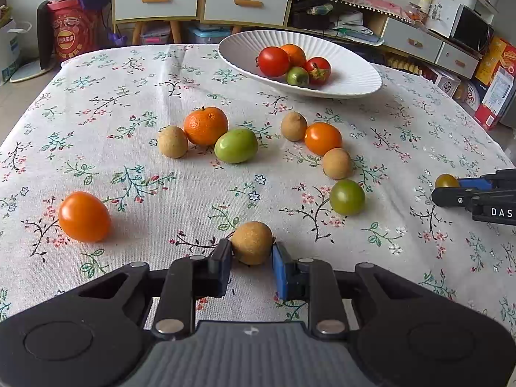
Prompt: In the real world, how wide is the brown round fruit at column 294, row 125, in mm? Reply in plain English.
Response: To grasp the brown round fruit at column 294, row 125, the gripper must open about 24 millimetres.

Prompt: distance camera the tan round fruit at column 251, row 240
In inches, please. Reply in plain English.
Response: Looking through the camera, the tan round fruit at column 251, row 240 is about 6 inches away.

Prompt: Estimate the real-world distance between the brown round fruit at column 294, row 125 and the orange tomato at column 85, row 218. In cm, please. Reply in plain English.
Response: The 3D distance between the brown round fruit at column 294, row 125 and the orange tomato at column 85, row 218 comes to 19 centimetres.

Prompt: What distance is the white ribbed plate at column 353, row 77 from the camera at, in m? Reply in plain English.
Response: The z-distance from the camera to the white ribbed plate at column 353, row 77 is 0.33 metres.

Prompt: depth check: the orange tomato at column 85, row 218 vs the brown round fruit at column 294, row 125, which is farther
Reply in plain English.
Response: Looking at the orange tomato at column 85, row 218 and the brown round fruit at column 294, row 125, the one further back is the brown round fruit.

